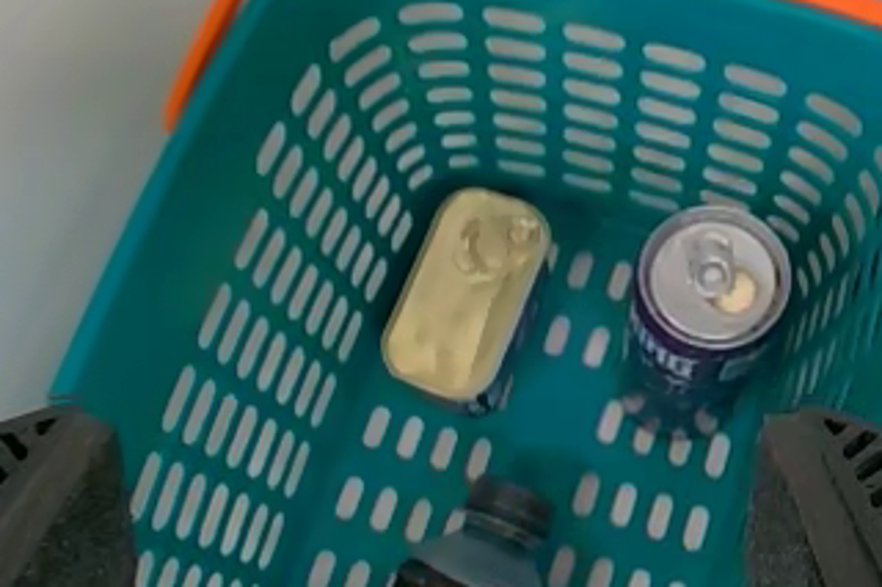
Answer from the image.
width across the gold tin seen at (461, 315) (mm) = 58
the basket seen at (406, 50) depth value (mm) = 468
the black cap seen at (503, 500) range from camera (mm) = 468
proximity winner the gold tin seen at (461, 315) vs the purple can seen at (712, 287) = purple can
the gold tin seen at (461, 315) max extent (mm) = 104
